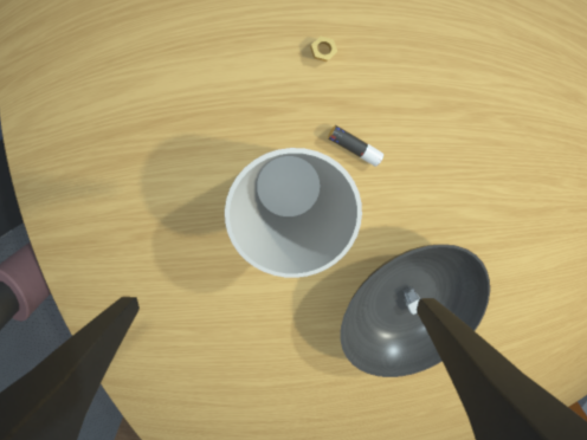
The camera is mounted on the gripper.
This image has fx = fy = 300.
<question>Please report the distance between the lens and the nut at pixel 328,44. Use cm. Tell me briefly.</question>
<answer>Depth: 22.3 centimetres.</answer>
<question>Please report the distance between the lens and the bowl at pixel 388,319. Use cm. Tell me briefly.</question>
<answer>Looks like 32.8 centimetres.</answer>
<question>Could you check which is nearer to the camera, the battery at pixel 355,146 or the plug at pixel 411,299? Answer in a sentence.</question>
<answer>The battery is closer.</answer>
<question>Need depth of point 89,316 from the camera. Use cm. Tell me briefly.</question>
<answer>Approximately 31.1 centimetres.</answer>
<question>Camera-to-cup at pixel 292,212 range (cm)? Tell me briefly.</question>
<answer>27.5 centimetres.</answer>
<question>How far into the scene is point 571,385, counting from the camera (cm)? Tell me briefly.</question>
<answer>Roughly 49.6 centimetres from the viewpoint.</answer>
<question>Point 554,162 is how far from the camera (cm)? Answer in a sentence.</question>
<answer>It's about 27.3 centimetres away.</answer>
